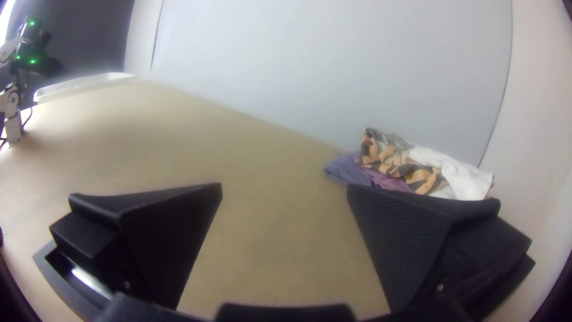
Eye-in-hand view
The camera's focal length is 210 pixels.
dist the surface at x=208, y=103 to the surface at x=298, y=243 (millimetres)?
575mm.

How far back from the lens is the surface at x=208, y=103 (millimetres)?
664mm.

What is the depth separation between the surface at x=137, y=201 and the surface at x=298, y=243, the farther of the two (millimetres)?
181mm.

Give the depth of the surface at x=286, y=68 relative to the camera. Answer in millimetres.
756mm.

